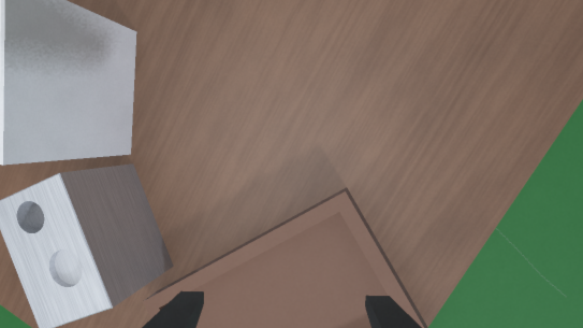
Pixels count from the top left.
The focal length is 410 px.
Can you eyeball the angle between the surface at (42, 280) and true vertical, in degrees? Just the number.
90

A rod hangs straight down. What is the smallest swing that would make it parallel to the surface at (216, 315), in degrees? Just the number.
90

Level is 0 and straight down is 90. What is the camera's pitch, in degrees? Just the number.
79

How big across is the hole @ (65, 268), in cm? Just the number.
1.7

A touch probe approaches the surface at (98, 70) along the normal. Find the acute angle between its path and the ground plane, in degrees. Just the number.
0

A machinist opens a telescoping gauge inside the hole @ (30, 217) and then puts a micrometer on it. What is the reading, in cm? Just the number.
1.4

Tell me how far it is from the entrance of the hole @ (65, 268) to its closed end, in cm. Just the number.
0.3

